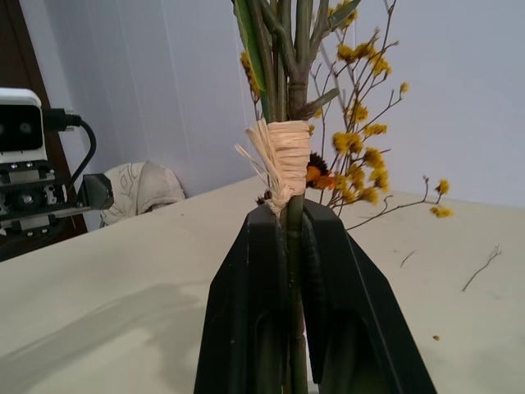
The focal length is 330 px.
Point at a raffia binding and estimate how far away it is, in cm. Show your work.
Location: (280, 160)
Edge pixels: (262, 119), (303, 191)
Apparent span = √((303 - 262)² + (191 - 119)²) = 83 px
True span ≈ 2.3 cm
Distance from the camera = focal length × true span / apparent span = 330 × 2.3 / 83 = 9.1 cm
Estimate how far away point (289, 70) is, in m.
0.09
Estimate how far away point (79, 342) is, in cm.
36.0
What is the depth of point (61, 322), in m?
0.39
